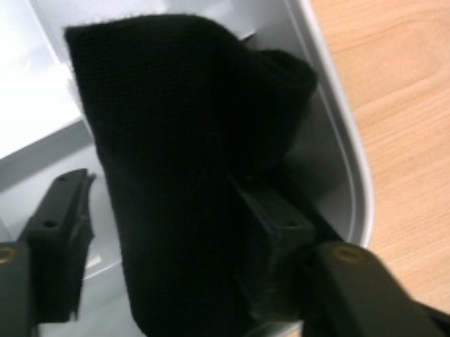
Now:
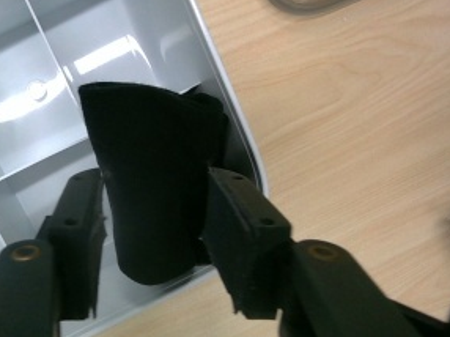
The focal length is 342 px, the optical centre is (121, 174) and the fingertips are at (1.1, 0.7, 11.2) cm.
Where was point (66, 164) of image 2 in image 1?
[58, 159]
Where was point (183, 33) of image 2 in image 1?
out of view
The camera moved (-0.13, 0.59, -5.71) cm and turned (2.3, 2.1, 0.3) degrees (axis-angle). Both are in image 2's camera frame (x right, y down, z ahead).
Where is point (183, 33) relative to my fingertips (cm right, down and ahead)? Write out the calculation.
Same point in image 1: out of view, so can't triangulate
Depth by eye ≈ 15.8 cm
Right of the camera = (x − centre x) × depth / focal length = (183 − 121) × 15.8 / 342 = 2.9 cm
Down from the camera = (y − centre y) × depth / focal length = (33 − 174) × 15.8 / 342 = -6.5 cm
Offset = (right, down, depth) − fingertips = (2.9, -6.5, 15.8) − (1.1, 0.7, 11.2) = (1.8, -7.2, 4.6) cm
Would closing now pinch that exact spot? no
